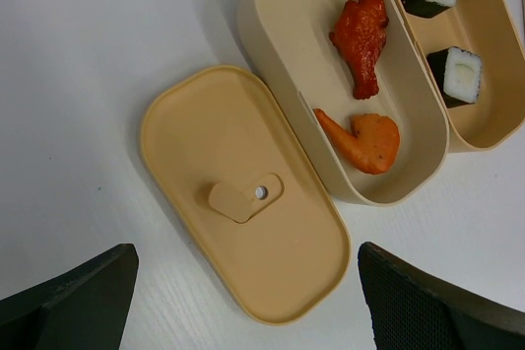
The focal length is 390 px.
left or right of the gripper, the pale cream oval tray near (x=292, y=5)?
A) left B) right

B

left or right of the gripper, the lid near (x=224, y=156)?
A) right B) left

B

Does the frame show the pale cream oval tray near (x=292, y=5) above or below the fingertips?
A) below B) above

B

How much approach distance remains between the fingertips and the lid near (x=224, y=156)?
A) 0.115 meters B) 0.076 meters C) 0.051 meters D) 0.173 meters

A

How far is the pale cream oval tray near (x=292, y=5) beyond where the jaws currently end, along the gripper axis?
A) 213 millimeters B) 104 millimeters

A

